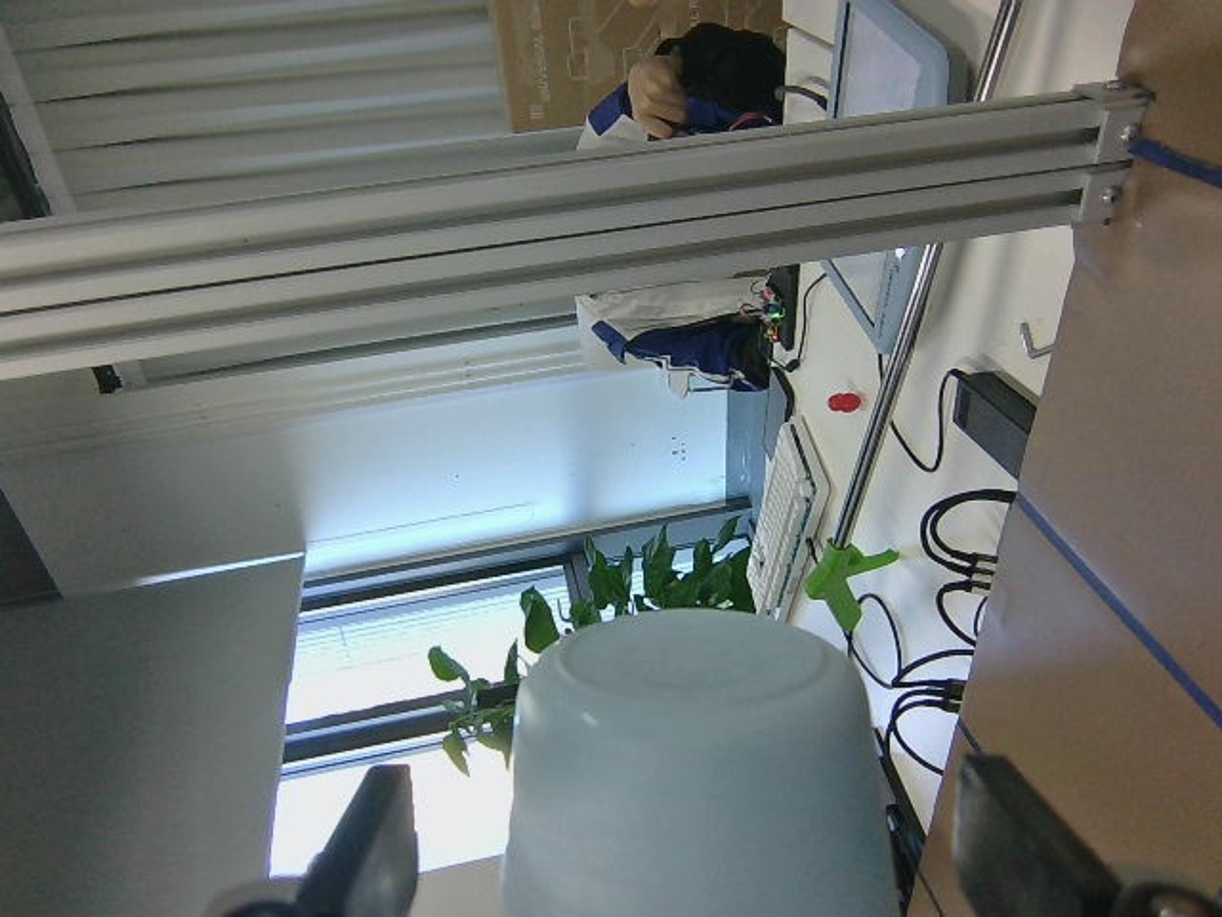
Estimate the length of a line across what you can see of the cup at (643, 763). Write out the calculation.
Actual span: about 5.5 cm
Endpoints: (514, 763), (879, 763)
Span in pixels = 879 - 514 = 365 px
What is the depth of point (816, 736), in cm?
12.3
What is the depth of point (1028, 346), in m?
0.69
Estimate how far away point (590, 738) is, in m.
0.12
